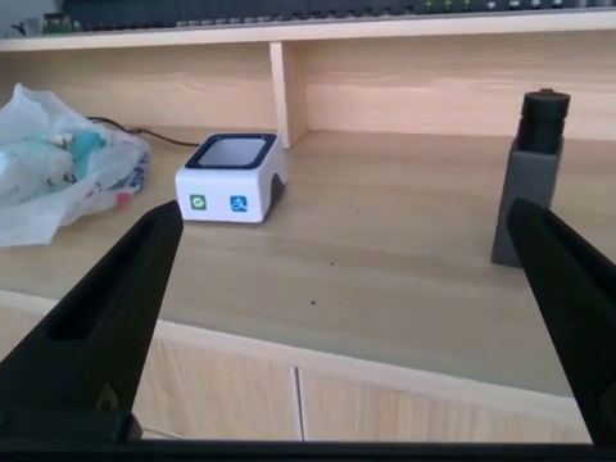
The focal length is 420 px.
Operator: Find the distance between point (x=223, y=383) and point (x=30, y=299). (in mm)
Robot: 194mm
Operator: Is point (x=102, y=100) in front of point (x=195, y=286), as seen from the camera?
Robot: No
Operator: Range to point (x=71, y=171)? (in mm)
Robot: 552mm
